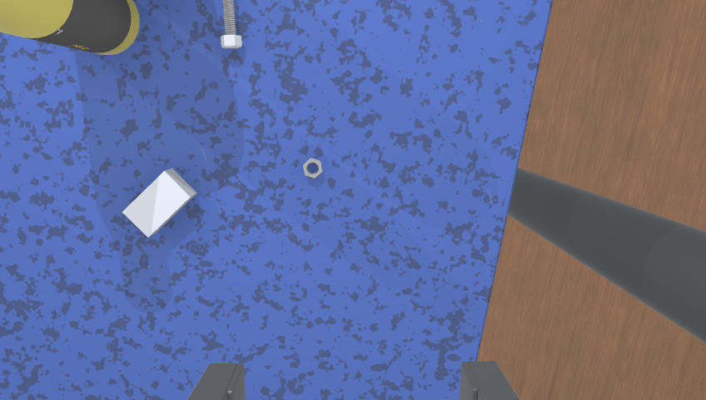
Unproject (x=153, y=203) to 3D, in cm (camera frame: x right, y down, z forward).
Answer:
(-14.2, 0.3, 37.0)

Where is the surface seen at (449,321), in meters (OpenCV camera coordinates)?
(0.076, 0.095, 0.408)

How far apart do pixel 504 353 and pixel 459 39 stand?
1211 mm

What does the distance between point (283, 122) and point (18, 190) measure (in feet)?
0.665

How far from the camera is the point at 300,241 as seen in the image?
1.295ft

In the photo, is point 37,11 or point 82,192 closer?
point 37,11

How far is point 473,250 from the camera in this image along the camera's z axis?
39.8cm

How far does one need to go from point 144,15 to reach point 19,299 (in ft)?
0.774

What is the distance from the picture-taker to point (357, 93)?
0.376 m

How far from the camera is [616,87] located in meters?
1.288

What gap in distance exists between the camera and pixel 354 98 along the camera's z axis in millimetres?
377

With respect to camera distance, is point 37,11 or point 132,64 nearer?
point 37,11

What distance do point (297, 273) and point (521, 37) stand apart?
0.239 m

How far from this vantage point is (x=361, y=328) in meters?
0.408

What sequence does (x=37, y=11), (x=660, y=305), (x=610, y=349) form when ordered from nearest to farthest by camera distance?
(x=37, y=11), (x=660, y=305), (x=610, y=349)

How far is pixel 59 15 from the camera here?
0.887 ft

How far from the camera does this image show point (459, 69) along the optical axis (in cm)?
37.5
